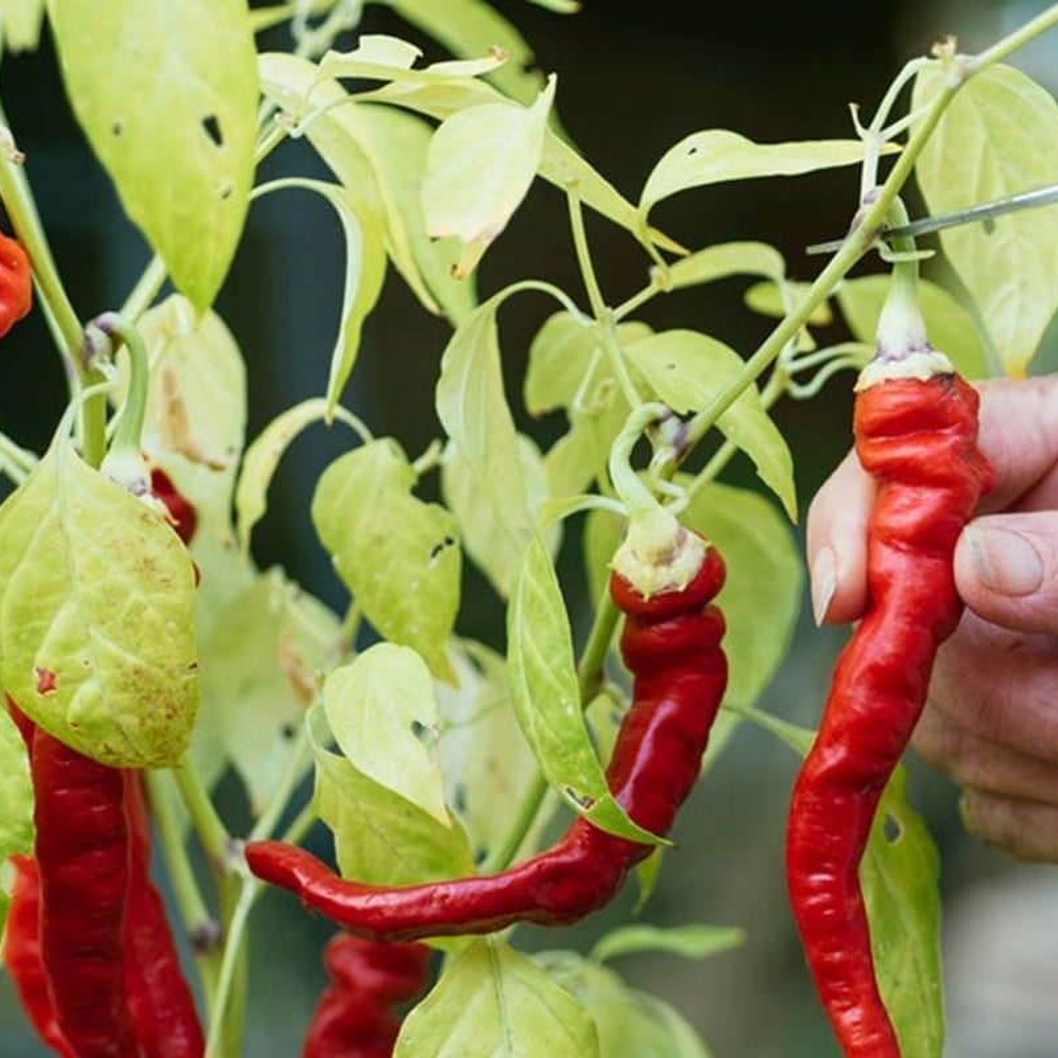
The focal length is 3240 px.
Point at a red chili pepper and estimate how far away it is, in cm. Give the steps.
Pixel: (585, 851)
Opposite edges: (366, 936), (722, 657)
Apparent size = √((722 − 366)² + (936 − 657)²) = 452 px
Actual size ≈ 8.9 cm
Distance from the camera = focal length × actual size ÷ apparent size = 3240 × 8.9 ÷ 452 = 63.8 cm
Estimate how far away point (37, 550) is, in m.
0.57
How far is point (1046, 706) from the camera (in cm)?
73.5
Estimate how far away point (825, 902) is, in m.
0.64
